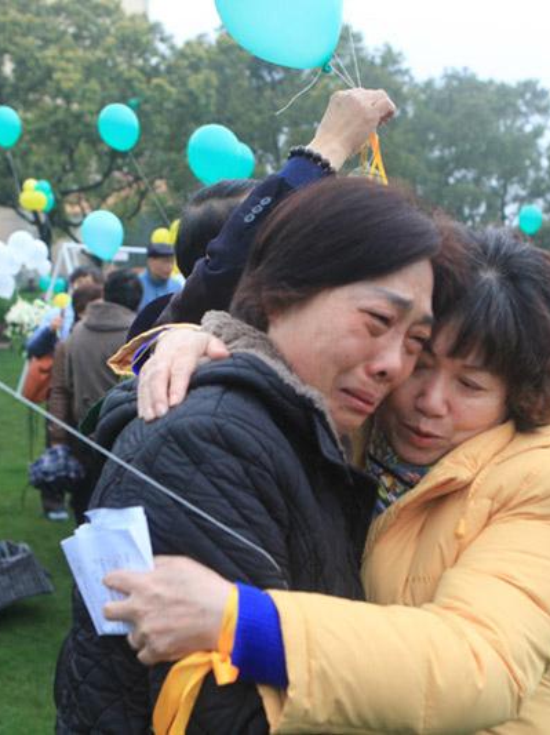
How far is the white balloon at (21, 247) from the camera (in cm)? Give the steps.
Endpoints: (24, 230), (24, 264)
Real span ≈ 39.2 cm
Span in the image = 264 - 230 = 34 px
Focal length ≈ 860 px
Distance from the camera = focal length * real span / span in the image = 860 * 39.2 / 34 = 991.5 cm
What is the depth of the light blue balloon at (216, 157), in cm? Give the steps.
Endpoints: (212, 123), (212, 184)
Real span ≈ 30.5 cm
Span in the image = 184 - 123 = 61 px
Distance from the camera = focal length * real span / span in the image = 860 * 30.5 / 61 = 430.0 cm
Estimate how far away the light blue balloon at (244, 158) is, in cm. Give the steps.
Endpoints: (246, 144), (243, 178)
Real span ≈ 17.7 cm
Span in the image = sqrt((246 - 243)^2 + (178 - 144)^2) = 34 px
Distance from the camera = focal length * real span / span in the image = 860 * 17.7 / 34 = 447.7 cm
